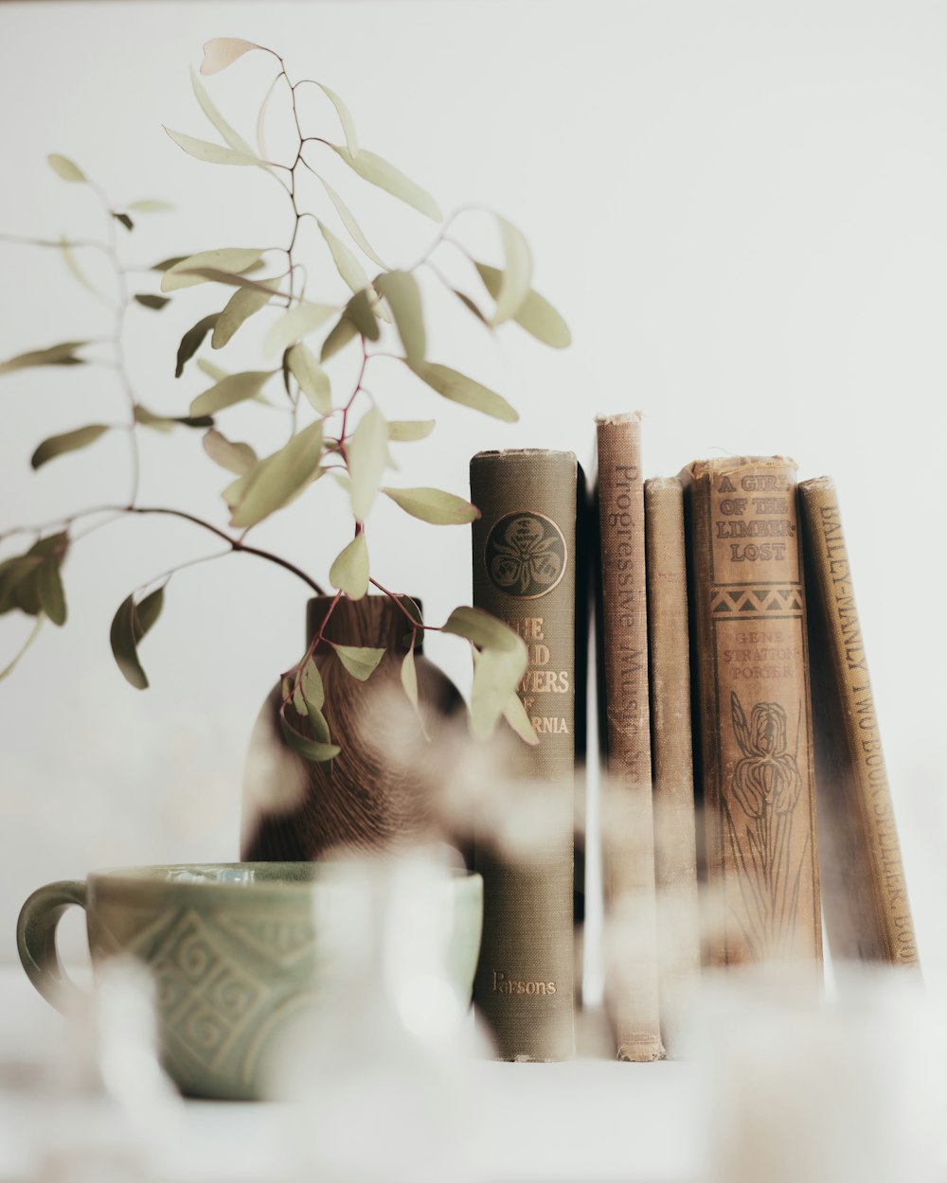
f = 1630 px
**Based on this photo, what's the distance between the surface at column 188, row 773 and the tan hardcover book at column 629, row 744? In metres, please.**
0.251 m

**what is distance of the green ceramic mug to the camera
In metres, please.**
Approximately 0.449 m.

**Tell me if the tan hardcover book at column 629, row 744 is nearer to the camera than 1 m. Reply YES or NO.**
YES.

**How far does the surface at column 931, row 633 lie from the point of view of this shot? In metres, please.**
Somewhere near 0.695 m.

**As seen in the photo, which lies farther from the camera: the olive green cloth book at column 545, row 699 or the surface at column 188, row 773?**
The surface at column 188, row 773 is more distant.

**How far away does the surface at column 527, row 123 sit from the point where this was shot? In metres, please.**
Approximately 0.733 m.

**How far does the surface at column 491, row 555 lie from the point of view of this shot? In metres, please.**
That's 0.536 m.

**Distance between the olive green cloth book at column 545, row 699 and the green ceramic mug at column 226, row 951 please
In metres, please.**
They're about 0.138 m apart.

